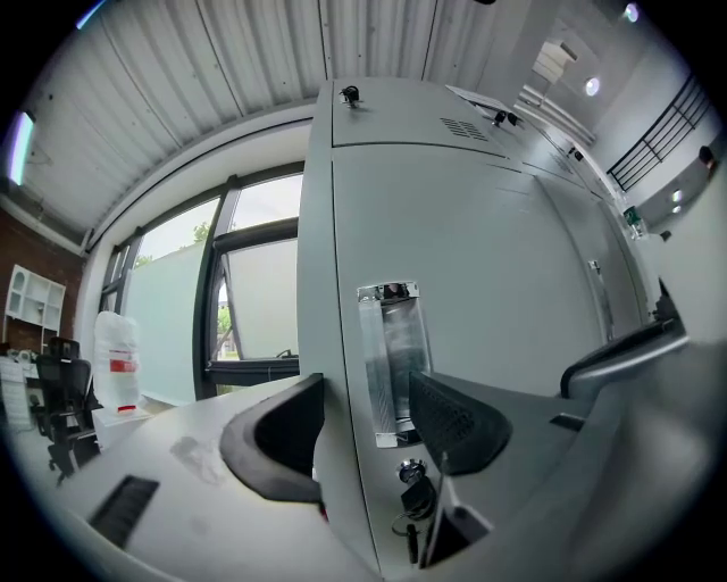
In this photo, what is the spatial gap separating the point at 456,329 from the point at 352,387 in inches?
3.16

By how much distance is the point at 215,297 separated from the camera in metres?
0.874

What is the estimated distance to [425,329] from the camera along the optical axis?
0.370 feet

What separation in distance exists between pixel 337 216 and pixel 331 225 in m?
0.010

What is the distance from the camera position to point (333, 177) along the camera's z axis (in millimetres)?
147

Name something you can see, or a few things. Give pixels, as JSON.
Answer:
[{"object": "key", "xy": [418, 500]}]

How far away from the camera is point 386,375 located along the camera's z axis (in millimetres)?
105

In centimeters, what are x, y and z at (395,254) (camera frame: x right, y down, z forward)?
(2.2, -2.6, 12.3)

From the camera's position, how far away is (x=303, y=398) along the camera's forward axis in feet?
0.222

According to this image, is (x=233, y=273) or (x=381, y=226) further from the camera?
(x=233, y=273)

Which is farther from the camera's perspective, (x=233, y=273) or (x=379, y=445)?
(x=233, y=273)

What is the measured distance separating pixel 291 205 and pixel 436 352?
1.337 metres

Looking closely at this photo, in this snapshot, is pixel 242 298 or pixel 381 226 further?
pixel 242 298

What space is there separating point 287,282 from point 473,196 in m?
1.033

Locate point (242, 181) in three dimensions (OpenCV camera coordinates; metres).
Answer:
(-1.069, -0.940, 1.146)

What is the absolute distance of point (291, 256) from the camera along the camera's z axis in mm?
1009

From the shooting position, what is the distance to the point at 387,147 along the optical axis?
16.4cm

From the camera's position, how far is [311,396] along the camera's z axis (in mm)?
74
